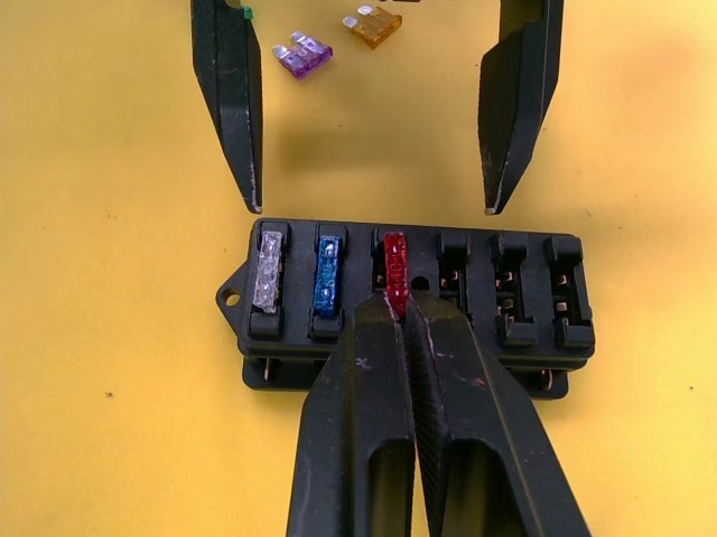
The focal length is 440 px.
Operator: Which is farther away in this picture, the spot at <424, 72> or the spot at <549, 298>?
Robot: the spot at <424, 72>
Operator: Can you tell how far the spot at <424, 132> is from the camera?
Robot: 164 mm
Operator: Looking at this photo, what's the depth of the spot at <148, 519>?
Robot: 115 mm
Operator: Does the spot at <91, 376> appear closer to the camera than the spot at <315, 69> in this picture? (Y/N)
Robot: Y
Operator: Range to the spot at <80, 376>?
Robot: 127 mm
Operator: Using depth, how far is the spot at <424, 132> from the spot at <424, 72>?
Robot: 29 mm
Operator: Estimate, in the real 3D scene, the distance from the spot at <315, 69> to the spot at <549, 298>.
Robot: 123 mm
